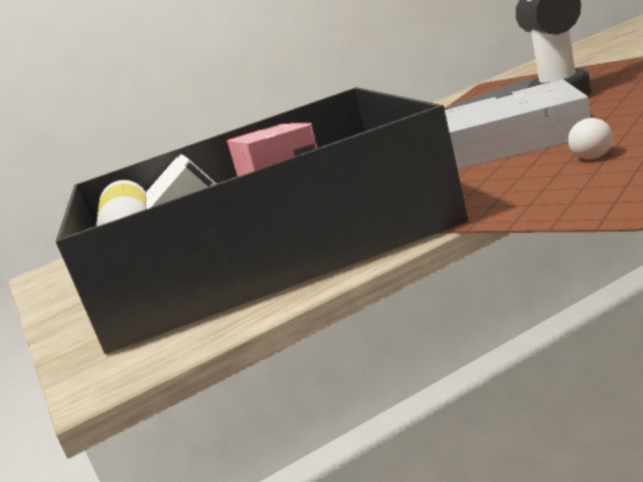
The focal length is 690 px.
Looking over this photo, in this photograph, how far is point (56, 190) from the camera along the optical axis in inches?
44.94

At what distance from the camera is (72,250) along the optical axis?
608mm

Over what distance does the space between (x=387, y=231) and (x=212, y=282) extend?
17.7 centimetres

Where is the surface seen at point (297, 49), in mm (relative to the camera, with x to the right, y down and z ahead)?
(-47, -358, 1306)

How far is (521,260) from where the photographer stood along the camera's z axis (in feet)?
5.515

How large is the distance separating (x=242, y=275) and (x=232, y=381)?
76.3 centimetres

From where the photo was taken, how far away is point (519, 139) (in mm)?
851

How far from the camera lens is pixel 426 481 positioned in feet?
4.383

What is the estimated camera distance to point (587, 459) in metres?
1.293

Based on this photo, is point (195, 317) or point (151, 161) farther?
point (151, 161)

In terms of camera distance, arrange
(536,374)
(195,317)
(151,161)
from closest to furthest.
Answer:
1. (195,317)
2. (151,161)
3. (536,374)

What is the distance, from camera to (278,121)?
0.887 m

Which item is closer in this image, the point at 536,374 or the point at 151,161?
the point at 151,161

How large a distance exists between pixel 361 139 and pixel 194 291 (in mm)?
212

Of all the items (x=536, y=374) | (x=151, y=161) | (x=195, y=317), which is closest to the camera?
(x=195, y=317)

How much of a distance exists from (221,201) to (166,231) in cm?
5.7

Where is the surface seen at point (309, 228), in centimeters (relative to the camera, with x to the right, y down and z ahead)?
(-1.2, -1.2, 66.4)

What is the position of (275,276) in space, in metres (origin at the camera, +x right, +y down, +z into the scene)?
(-0.045, 0.034, 0.668)

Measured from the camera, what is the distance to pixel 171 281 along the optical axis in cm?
64.1

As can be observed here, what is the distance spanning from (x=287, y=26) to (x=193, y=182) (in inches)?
27.79

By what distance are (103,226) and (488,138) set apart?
0.476 m

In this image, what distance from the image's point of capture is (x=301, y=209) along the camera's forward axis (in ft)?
2.155
